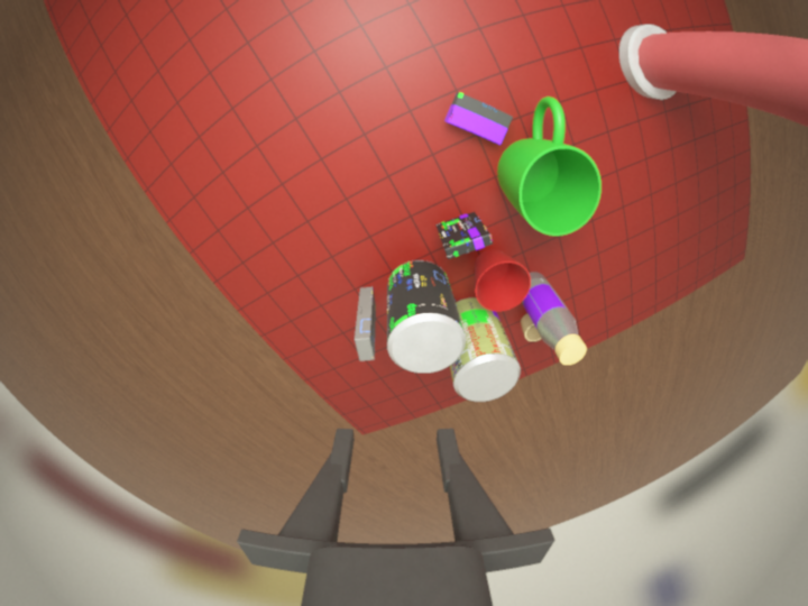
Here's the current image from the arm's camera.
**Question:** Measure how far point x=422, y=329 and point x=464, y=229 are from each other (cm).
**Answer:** 10.8

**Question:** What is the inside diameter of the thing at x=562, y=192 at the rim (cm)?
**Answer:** 7.9

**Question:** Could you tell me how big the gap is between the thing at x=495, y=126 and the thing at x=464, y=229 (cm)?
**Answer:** 7.9

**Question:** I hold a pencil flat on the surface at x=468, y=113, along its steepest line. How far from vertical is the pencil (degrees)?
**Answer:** 90

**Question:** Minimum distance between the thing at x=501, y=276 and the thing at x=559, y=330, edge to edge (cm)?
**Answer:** 1.4

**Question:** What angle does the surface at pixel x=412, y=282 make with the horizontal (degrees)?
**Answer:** 90

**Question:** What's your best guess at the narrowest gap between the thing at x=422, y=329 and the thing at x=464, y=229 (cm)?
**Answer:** 3.5

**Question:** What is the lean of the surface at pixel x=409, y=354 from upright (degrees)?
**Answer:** 90

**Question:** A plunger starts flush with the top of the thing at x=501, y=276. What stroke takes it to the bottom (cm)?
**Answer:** 4.7

